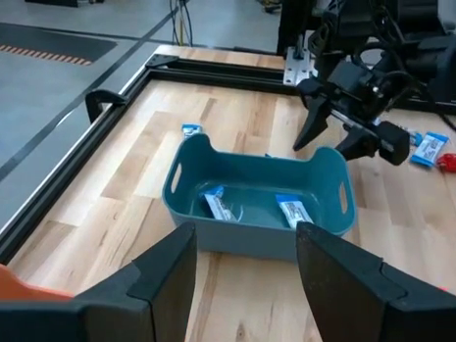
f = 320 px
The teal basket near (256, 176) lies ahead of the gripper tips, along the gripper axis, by 0.318 meters.
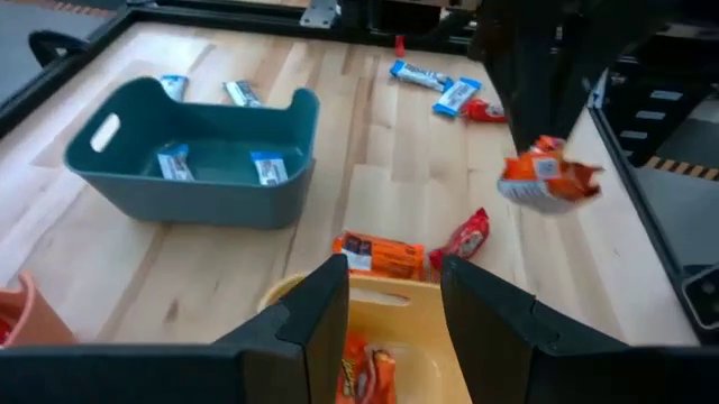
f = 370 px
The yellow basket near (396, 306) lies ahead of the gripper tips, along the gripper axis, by 0.119 meters.
